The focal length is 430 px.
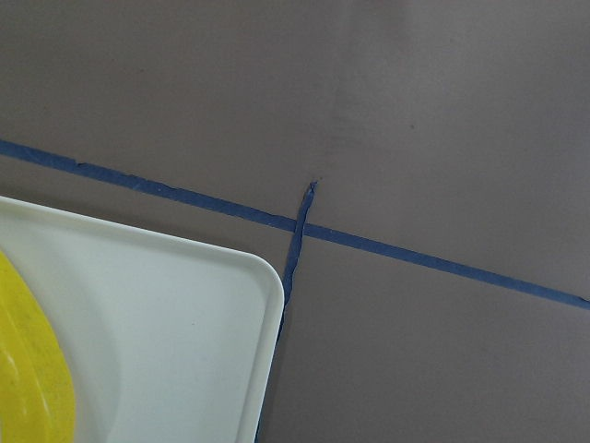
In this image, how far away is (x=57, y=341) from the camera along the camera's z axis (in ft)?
0.94

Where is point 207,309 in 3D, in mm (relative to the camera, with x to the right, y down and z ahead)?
(-64, 63, 314)

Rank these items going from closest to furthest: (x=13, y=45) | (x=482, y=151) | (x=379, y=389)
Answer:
(x=13, y=45) < (x=379, y=389) < (x=482, y=151)

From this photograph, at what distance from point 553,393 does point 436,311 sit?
147 millimetres

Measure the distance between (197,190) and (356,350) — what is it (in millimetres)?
178

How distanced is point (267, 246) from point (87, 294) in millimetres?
131

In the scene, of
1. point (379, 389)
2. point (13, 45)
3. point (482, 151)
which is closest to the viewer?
point (13, 45)

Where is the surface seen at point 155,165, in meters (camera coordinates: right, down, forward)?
(-0.102, -0.042, 0.313)

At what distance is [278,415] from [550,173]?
1.098 ft

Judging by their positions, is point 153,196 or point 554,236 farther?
point 554,236

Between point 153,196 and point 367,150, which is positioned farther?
point 367,150

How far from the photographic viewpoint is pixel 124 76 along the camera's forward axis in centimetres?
31.1

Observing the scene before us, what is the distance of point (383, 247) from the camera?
1.176ft

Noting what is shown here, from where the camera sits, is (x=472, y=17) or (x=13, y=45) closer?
(x=13, y=45)

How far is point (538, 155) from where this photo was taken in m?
0.41

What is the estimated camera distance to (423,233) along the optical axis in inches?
14.56

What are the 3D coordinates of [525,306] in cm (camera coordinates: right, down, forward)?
(21.2, 7.6, 39.4)

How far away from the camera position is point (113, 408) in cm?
29.4

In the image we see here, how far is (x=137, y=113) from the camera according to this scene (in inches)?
12.28

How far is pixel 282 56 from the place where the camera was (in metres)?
0.34

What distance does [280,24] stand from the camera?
1.138 ft

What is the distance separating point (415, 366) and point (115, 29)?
35.2 cm

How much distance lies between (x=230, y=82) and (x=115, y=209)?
0.13 m
